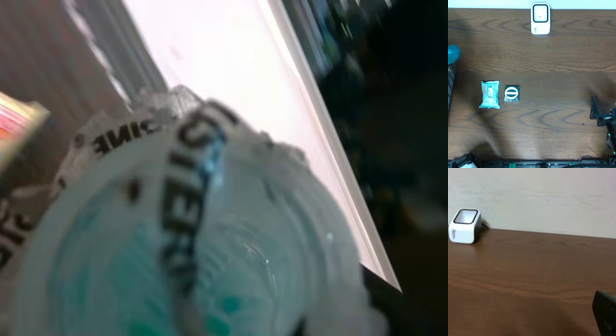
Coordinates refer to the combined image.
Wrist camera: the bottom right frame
What distance separates the scanner at (465, 226) from the camera? Report lengths in inches.
The depth is 18.6 inches.
Compute the lateral displacement of the scanner at (465, 226) from the center of the fingertips. Report lengths in inches.
6.0 inches left, approximately.
